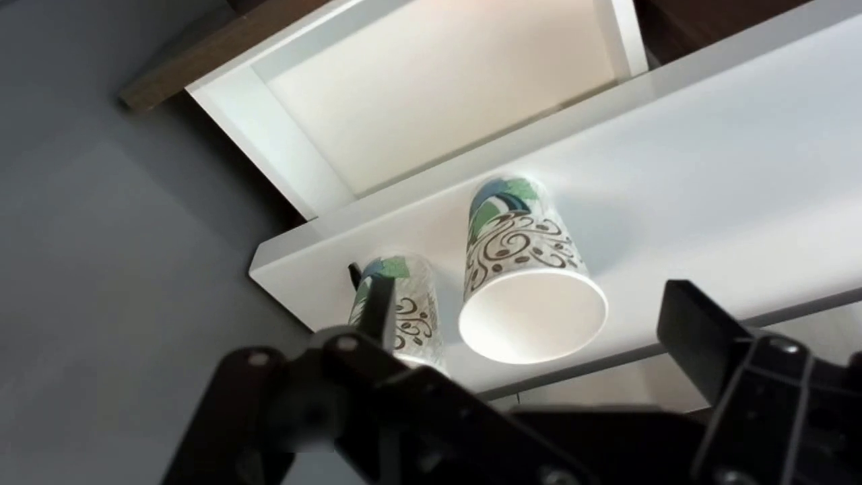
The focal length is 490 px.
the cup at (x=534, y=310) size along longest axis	4.6 inches
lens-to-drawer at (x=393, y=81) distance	18.3 inches
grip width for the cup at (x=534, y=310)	2.9 inches
